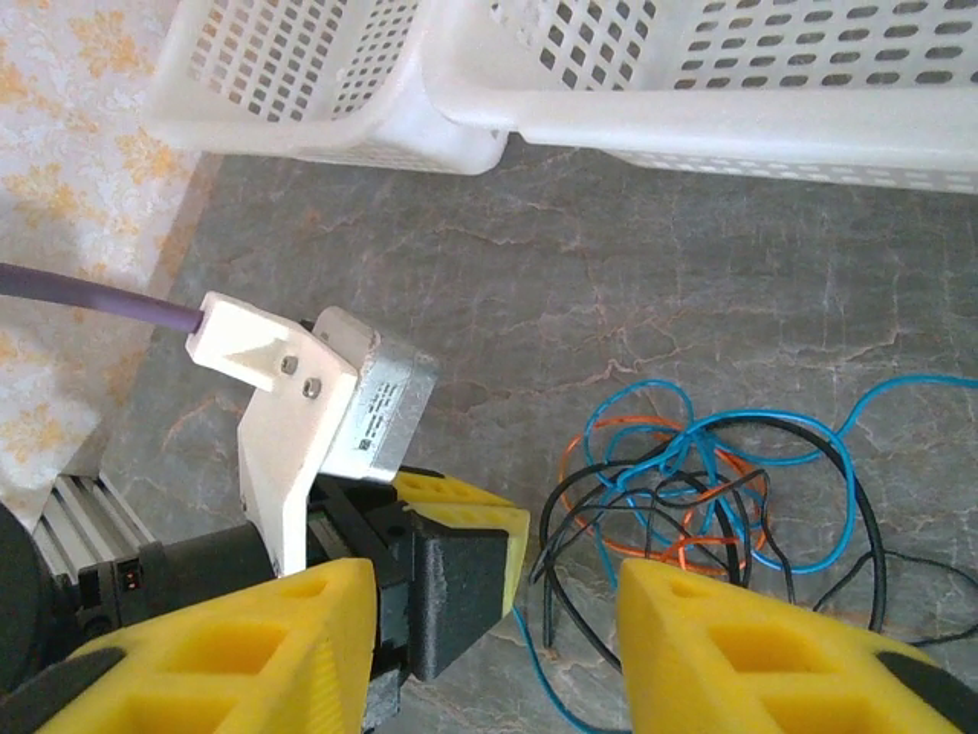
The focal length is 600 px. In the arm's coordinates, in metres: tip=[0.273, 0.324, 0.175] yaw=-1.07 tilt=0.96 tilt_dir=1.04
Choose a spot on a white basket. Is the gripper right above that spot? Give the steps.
White basket: at (310, 80)
Where the gripper would land: (753, 573)
Offset right in the picture ≈ -0.260 m
Offset up in the picture ≈ 0.343 m
Picture right, in the arm's axes = (cos(yaw), sin(yaw)) = (cos(-1.07), sin(-1.07)) = (0.480, -0.877)
Picture up, in the arm's axes = (-sin(yaw), cos(yaw)) = (0.877, 0.480)
Move = offset right * picture right + offset up * picture up = -0.260 * (0.480, -0.877) + 0.343 * (0.877, 0.480) = (0.176, 0.393) m
Goal = tip + move = (0.273, 0.324) + (0.176, 0.393) = (0.449, 0.717) m
Length of the move = sqrt(0.176^2 + 0.393^2) = 0.431 m
Lined up (within 0.02 m)? 0.431 >= 0.02, so no
